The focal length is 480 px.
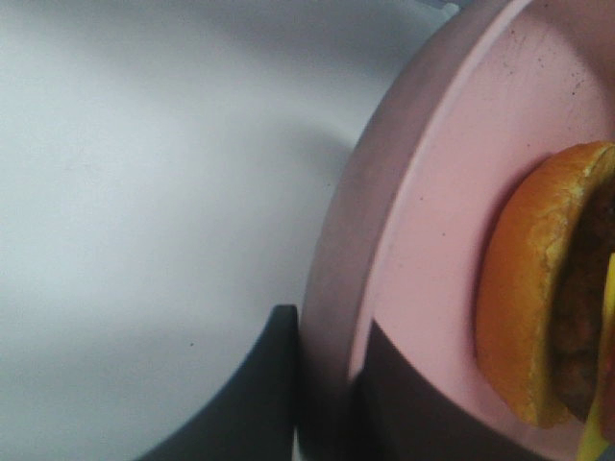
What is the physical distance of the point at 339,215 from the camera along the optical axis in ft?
0.306

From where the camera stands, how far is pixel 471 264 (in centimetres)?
15.6

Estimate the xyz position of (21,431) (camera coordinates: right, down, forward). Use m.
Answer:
(-0.111, 0.085, 0.188)

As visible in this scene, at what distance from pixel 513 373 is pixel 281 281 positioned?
0.141 m

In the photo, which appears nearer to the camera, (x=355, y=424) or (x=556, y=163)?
(x=355, y=424)

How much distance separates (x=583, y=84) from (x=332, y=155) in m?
0.145

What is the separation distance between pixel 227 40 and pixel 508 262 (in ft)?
0.523

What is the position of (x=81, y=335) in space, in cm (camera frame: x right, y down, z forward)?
(-9.3, 5.0, 19.8)

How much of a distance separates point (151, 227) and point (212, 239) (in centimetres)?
3.2

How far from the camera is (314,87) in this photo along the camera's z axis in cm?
26.7

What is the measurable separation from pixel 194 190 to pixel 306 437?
5.96 inches

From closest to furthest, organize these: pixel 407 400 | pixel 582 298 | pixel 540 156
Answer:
pixel 407 400 < pixel 582 298 < pixel 540 156

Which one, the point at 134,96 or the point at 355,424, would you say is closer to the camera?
the point at 355,424

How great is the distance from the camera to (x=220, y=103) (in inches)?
9.03

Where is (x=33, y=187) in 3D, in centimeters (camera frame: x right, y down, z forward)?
(-10.3, -0.9, 18.1)

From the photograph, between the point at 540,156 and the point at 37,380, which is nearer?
the point at 540,156

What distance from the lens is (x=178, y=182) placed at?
219mm

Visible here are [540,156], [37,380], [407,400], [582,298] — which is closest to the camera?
[407,400]

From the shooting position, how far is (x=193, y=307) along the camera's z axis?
9.13 inches

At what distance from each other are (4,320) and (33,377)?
0.027 meters

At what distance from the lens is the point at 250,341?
10.13 inches

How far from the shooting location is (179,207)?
0.221 m

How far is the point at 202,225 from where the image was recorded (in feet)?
0.753
